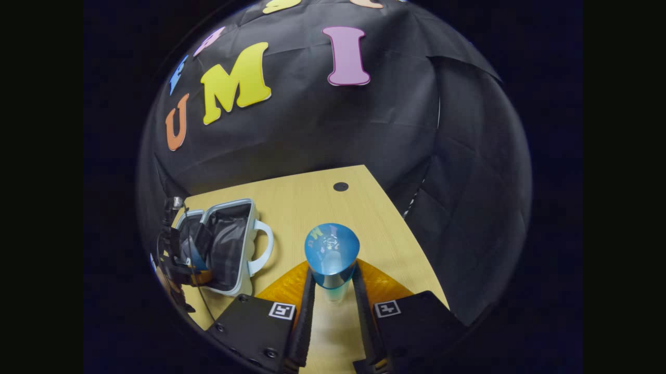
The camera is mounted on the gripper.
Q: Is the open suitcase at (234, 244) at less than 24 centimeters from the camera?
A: no
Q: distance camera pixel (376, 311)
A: approximately 6.7 centimeters
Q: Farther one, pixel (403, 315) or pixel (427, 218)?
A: pixel (427, 218)
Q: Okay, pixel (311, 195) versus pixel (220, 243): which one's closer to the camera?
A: pixel (220, 243)
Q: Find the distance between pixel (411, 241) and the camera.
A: approximately 41.5 centimeters
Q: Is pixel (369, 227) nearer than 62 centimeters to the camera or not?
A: yes
